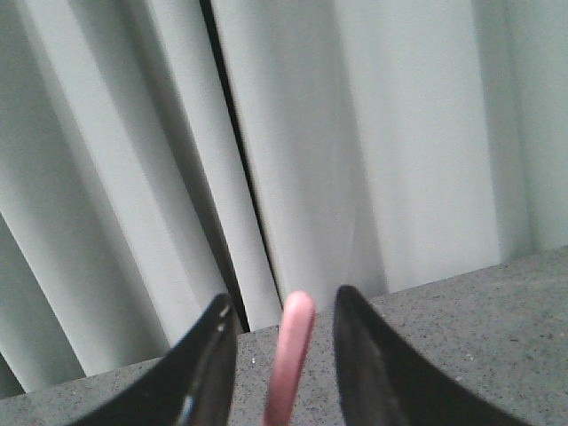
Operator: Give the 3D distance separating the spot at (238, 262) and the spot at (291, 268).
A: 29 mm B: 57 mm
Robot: B
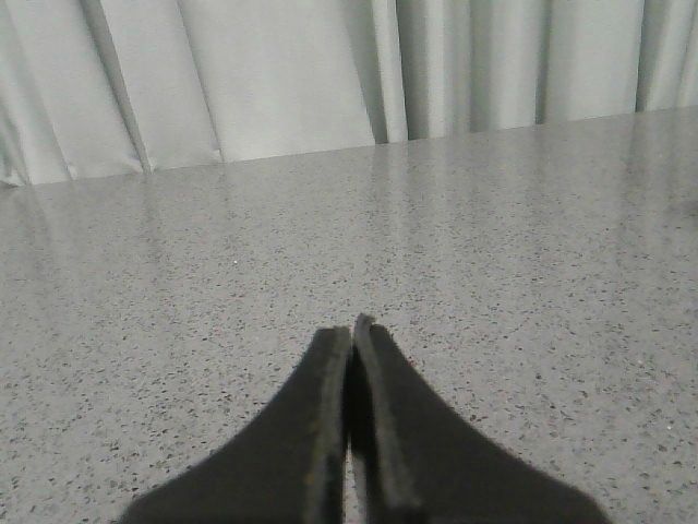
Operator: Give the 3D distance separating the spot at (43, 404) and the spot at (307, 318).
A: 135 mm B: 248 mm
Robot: A
